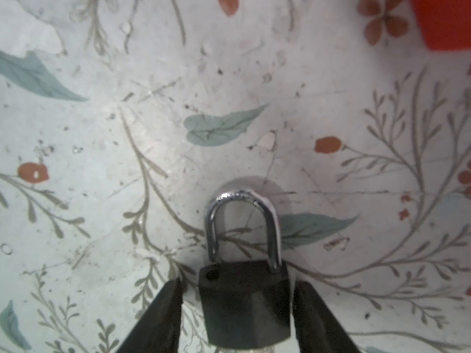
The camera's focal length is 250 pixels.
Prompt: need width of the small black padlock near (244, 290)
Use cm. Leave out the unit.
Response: 3.0

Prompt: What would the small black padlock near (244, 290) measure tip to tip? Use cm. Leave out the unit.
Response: 5.3

